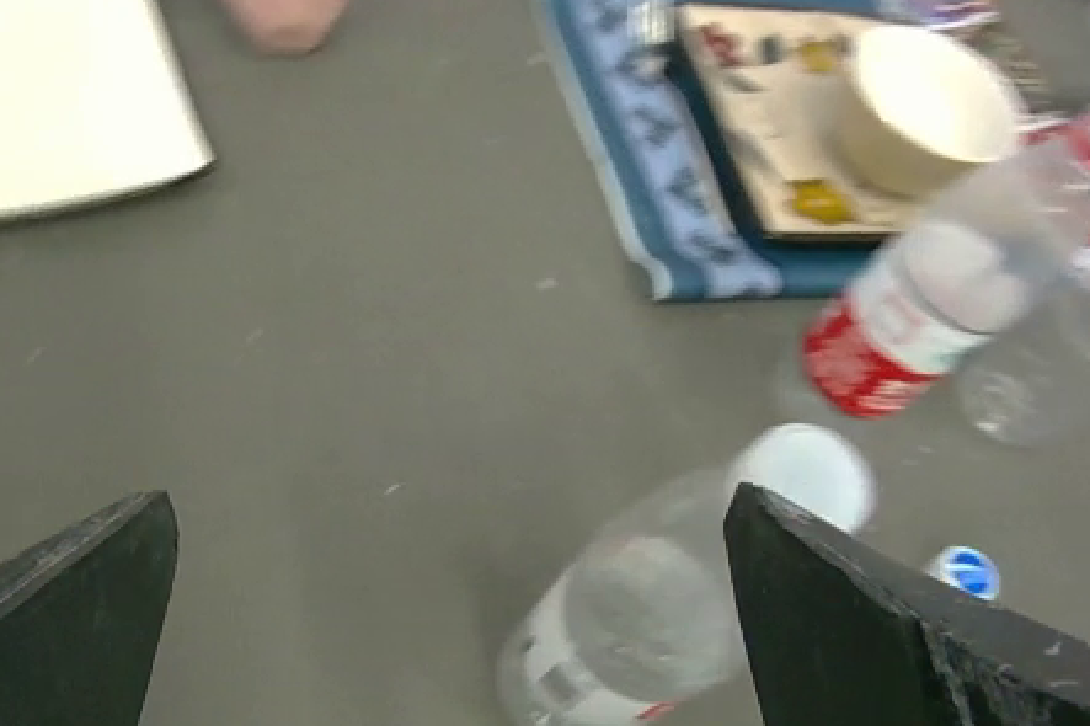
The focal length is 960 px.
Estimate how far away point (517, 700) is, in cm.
39.8
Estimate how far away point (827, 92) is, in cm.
67.2
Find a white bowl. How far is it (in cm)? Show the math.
Pixel: (928, 109)
Edges: (842, 94), (1016, 138)
Apparent size = sqrt((1016 - 842)^2 + (138 - 94)^2) = 179 px
Real size: about 11.4 cm
Depth = focal length * real size / apparent size = 960 * 11.4 / 179 = 61.1 cm
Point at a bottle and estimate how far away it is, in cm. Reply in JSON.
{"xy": [633, 633], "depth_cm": 30.7}
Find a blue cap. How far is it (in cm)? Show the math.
Pixel: (960, 564)
Edges: (939, 555), (1000, 586)
Apparent size = sqrt((1000 - 939)^2 + (586 - 555)^2) = 68 px
Real size: about 3.7 cm
Depth = focal length * real size / apparent size = 960 * 3.7 / 68 = 52.2 cm
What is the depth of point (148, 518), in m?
0.138
